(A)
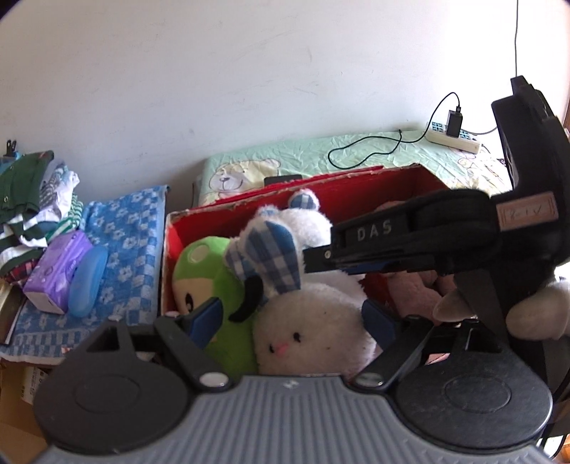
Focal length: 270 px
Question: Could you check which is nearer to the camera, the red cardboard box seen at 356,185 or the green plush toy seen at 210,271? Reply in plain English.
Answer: Pretty sure it's the green plush toy.

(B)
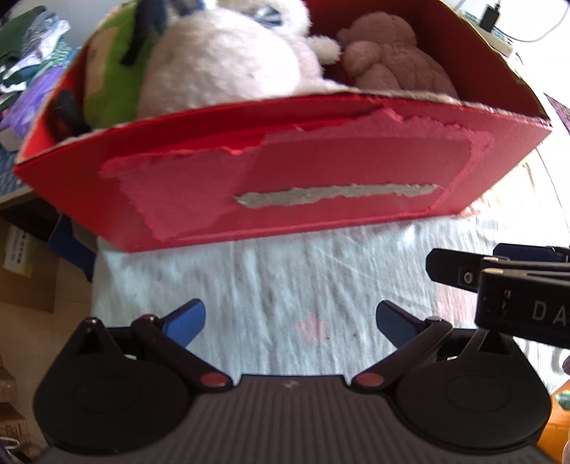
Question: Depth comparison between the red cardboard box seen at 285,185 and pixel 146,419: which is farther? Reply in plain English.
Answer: The red cardboard box seen at 285,185 is the farther one.

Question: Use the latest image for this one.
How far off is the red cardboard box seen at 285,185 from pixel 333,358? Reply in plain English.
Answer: My estimate is 4.6 in.

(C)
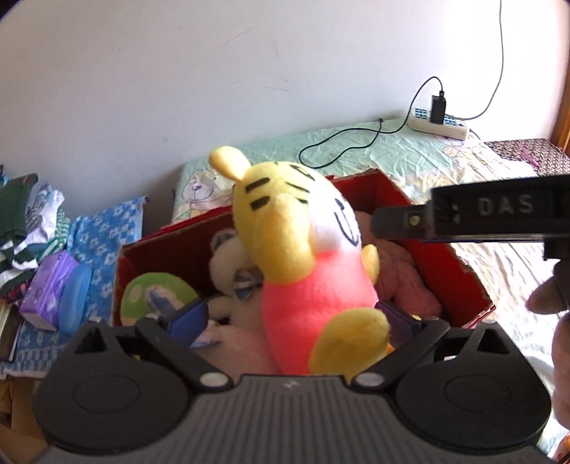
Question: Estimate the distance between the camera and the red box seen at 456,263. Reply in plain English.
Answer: 7.1 in.

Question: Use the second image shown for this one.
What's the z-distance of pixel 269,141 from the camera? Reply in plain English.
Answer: I'd say 3.5 in.

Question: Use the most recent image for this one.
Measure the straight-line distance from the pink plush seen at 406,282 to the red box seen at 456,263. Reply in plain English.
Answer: Somewhere around 2.1 in.

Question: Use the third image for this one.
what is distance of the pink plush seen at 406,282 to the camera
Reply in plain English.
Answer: I'd say 8.8 in.

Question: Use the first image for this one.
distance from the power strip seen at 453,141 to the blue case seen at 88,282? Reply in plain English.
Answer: Straight line: 33.9 in.

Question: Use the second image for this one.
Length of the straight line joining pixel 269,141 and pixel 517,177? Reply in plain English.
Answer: I'd say 12.4 in.

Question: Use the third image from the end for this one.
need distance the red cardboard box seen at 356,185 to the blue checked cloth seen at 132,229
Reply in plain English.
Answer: Looks like 16.6 in.

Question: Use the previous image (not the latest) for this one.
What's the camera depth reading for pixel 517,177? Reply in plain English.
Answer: Around 9.0 in.

